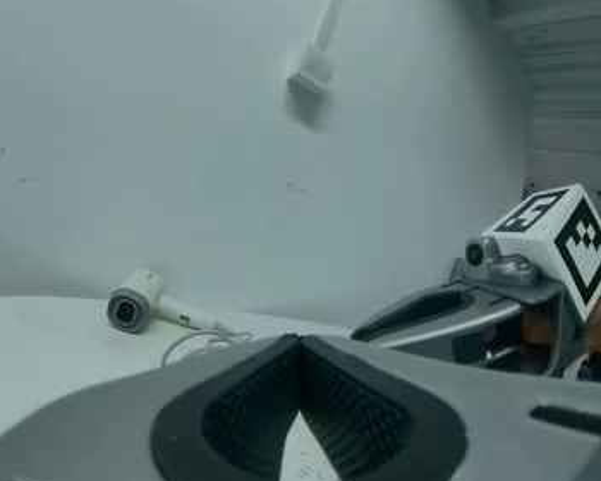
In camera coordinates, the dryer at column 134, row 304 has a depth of 14.3 inches.
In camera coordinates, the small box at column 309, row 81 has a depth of 19.3 inches.
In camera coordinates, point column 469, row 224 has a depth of 45.8 inches.
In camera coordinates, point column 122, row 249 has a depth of 17.0 inches.
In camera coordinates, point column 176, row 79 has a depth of 15.6 inches.
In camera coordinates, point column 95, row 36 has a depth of 11.7 inches.
